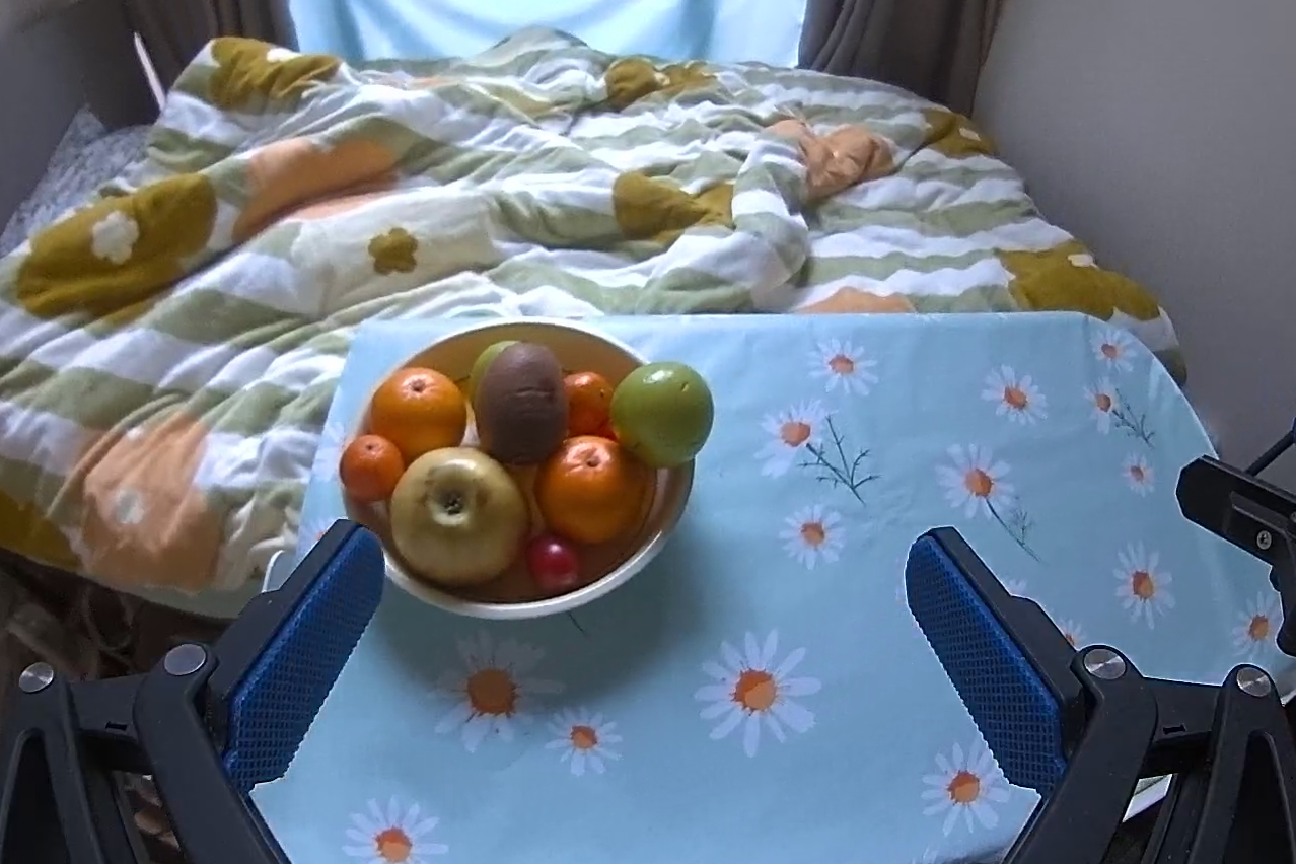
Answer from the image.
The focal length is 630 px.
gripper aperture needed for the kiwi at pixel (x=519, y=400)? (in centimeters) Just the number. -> 4.8
